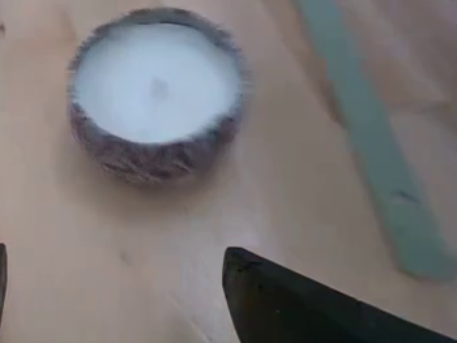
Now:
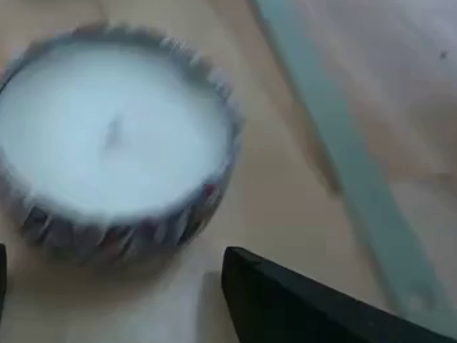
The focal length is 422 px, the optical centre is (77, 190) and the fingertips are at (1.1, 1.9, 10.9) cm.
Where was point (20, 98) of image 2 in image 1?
[96, 65]
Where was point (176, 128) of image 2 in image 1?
[204, 80]
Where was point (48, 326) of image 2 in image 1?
[119, 226]
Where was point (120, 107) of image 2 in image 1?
[163, 69]
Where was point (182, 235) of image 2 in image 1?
[210, 156]
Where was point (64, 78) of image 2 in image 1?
[122, 52]
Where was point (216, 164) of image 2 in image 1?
[231, 103]
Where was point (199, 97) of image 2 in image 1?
[220, 57]
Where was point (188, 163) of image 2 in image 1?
[211, 103]
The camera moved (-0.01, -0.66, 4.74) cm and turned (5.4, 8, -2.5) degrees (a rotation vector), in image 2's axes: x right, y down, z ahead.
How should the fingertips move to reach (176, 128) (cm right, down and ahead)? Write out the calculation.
Same point in image 1: (204, 80)
Lens distortion: small
Corrected for the turn = (204, 80) rotated by (-5.4, -8, 2.5) degrees = (144, 128)
Shift in x = 144 - 176 = -32 px
Pixels from centre = 144 - 77 = 67 px
Depth = (focal length * move right - pixels from centre * move ahead) / shift = (422 * (-0.01) - 67 * 4.74) / (-32) = (-4.22 - 317.58) / (-32) = -321.8 / (-32) = 10.1 cm
Right of the camera = (x - centre x) * depth / focal length = (176 - 77) * 10.1 / 422 = 2.4 cm
Down from the camera = (y - centre y) * depth / focal length = (128 - 190) * 10.1 / 422 = -1.5 cm
From the fingertips = (right, down, depth) - fingertips = (2.4, -1.5, 10.1) - (1.1, 1.9, 10.9) = (1.3, -3.4, -0.8) cm
Between the fingers? no
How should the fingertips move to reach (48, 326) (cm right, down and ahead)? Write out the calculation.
Same point in image 1: (119, 226)
Lens distortion: small
Corrected for the turn = (119, 226) rotated by (-5.4, -8, 2.5) degrees = (58, 267)
Shift in y = 267 - 326 = -59 px
Pixels from centre = 267 - 190 = 77 px
Depth = (focal length * move down - pixels from centre * move ahead) / shift = (422 * (-0.66) - 77 * 4.74) / (-59) = (-278.52 - 364.98) / (-59) = -643.5 / (-59) = 10.9 cm
Right of the camera = (x - centre x) * depth / focal length = (48 - 77) * 10.9 / 422 = -0.7 cm
Down from the camera = (y - centre y) * depth / focal length = (326 - 190) * 10.9 / 422 = 3.5 cm
From the fingertips = (right, down, depth) - fingertips = (-0.7, 3.5, 10.9) - (1.1, 1.9, 10.9) = (-1.8, 1.6, 0.0) cm
Between the fingers? maybe
